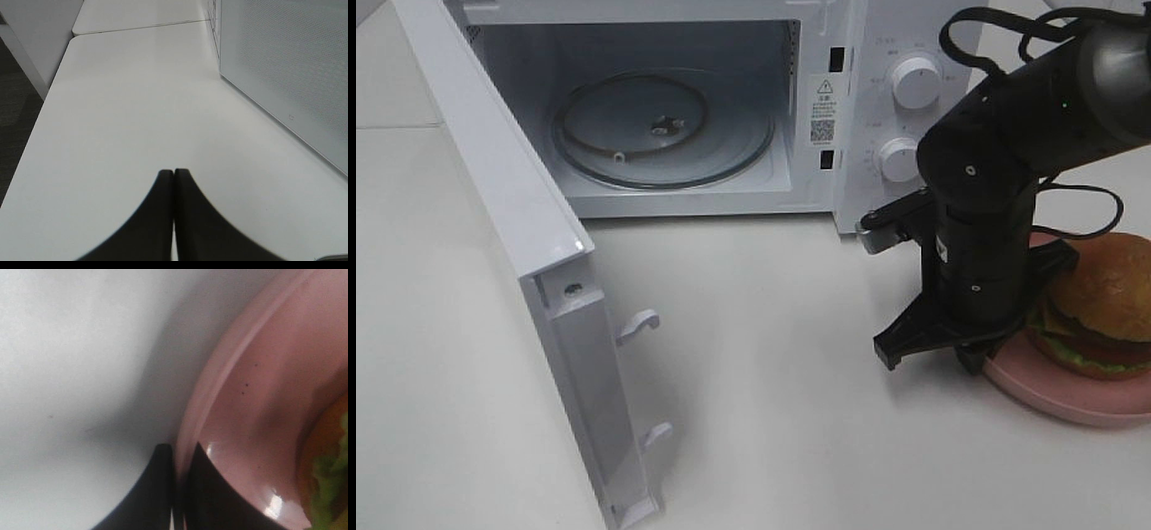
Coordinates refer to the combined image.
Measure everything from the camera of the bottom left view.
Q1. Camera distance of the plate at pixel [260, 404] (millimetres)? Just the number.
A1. 139

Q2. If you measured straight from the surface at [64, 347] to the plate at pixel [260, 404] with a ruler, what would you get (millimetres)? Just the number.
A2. 76

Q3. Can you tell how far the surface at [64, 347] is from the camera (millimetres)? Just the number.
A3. 121

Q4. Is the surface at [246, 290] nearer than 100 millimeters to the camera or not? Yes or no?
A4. No

